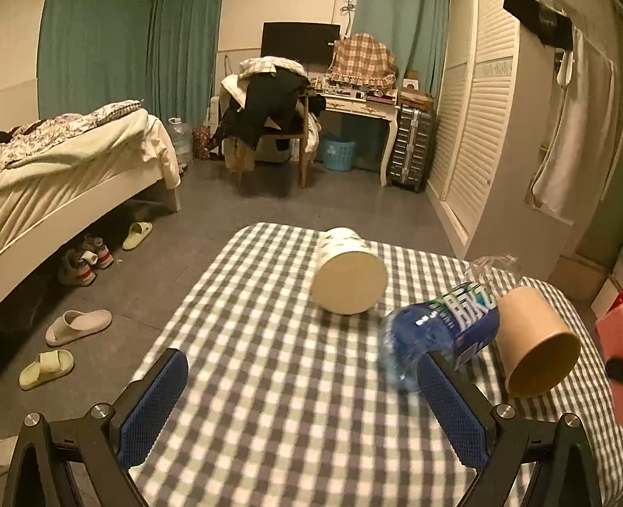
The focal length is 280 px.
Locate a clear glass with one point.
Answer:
[492, 265]

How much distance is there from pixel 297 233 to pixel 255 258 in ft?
0.284

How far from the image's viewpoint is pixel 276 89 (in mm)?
1342

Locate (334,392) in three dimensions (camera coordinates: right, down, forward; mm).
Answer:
(19, 107, 198)

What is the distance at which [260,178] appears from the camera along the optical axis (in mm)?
2138

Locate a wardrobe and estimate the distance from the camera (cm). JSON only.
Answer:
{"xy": [485, 111], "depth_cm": 121.9}

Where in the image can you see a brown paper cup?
(535, 348)

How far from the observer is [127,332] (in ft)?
2.572

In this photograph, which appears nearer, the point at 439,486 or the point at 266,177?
the point at 439,486

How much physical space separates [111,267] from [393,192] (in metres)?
2.050

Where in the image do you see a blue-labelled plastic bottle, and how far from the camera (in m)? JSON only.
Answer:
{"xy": [440, 329], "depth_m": 0.180}

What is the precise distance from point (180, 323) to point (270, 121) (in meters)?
1.551

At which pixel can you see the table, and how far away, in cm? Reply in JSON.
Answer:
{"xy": [266, 416], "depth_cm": 17.4}

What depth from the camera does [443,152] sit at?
1916 millimetres

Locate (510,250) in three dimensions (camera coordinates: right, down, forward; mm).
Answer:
(1019, -35, 1174)

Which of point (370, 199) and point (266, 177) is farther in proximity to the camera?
point (266, 177)

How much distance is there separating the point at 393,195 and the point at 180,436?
221.5cm

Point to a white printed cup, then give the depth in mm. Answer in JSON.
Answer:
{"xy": [349, 274], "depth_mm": 253}

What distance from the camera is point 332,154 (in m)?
2.418

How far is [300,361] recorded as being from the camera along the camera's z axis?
0.220 meters

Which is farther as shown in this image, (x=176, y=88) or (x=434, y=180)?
(x=176, y=88)

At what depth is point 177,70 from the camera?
2.482 m

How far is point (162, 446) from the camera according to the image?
0.138 m
